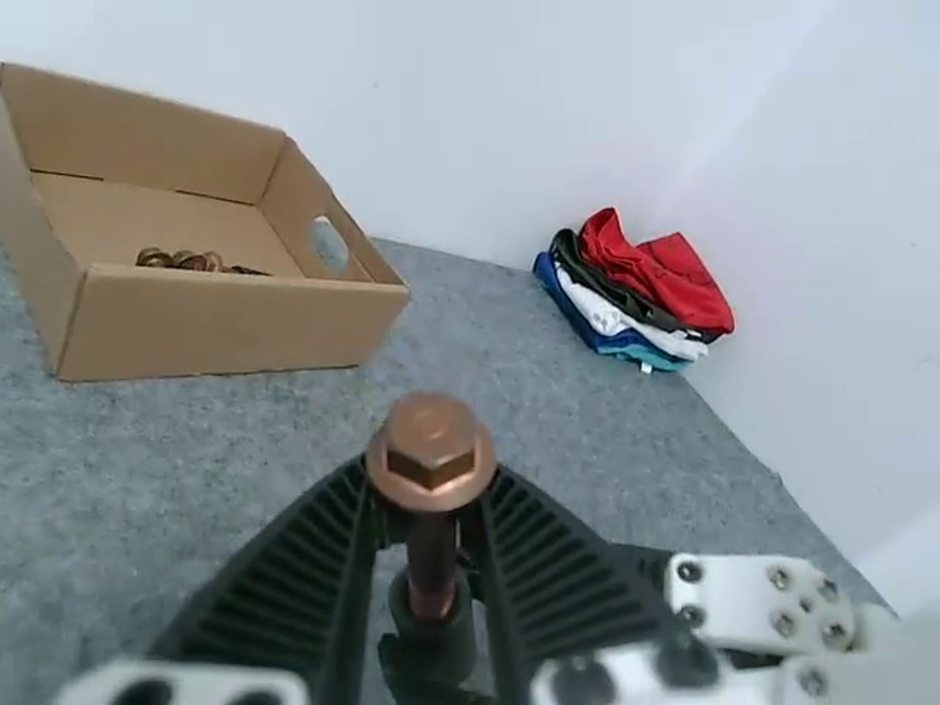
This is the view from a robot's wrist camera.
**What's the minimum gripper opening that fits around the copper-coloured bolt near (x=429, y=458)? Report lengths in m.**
0.021 meters

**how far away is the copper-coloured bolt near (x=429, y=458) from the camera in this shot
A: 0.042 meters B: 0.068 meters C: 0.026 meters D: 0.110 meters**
D

